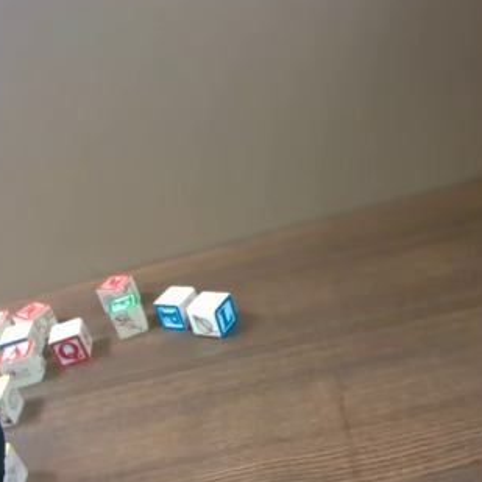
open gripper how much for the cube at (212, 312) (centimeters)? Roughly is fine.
4

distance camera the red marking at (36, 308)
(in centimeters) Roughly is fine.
53

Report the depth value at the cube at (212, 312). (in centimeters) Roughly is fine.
45

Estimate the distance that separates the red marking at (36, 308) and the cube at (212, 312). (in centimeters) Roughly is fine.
21

